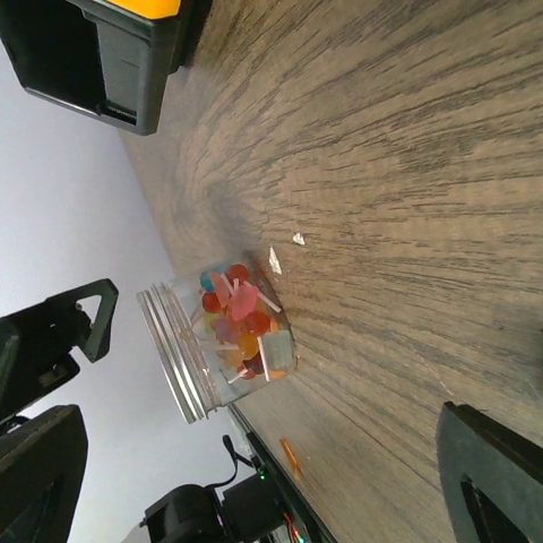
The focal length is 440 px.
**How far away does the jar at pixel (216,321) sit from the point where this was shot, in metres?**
Around 0.239 metres.

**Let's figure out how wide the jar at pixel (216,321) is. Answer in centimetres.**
Around 6.9 centimetres.

